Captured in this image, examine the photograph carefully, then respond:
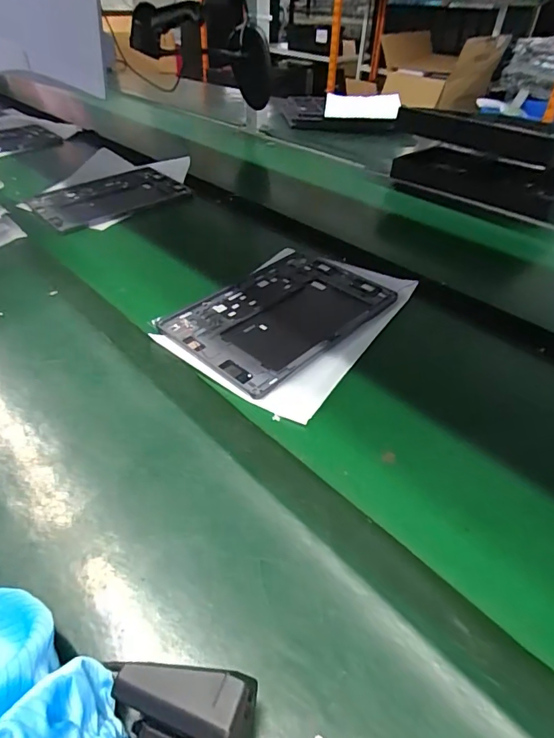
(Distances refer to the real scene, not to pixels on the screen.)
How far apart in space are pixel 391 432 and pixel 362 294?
231 mm

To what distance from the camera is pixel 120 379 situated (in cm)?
44.8

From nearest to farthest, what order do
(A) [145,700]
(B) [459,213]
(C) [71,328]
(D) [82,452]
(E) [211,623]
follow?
1. (A) [145,700]
2. (E) [211,623]
3. (D) [82,452]
4. (C) [71,328]
5. (B) [459,213]

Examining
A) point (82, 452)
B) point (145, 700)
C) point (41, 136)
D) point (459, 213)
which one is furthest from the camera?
point (41, 136)

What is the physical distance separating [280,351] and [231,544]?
0.223 meters

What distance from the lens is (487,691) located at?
0.263 m

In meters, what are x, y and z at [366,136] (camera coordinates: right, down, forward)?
(0.233, -0.608, 1.188)

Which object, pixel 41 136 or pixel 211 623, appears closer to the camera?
pixel 211 623

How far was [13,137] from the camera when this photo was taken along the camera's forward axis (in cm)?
115.7

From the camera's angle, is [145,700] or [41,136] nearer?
[145,700]

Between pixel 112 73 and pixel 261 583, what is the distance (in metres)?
2.454

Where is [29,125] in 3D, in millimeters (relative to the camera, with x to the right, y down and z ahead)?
(-662, -650, 1189)

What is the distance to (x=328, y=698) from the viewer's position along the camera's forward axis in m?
0.263

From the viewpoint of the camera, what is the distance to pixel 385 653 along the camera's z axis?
278 mm

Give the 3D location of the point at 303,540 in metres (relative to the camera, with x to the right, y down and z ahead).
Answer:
(0.018, 0.123, 0.328)

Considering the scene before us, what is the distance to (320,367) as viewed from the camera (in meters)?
0.473

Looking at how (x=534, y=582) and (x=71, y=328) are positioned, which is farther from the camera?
(x=71, y=328)

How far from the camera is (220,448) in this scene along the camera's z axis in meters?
0.386

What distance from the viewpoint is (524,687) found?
265 mm

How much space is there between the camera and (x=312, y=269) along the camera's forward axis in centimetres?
63.1

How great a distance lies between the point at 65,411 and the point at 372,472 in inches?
11.16

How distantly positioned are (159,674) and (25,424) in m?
0.264

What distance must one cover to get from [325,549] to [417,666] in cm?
8.5
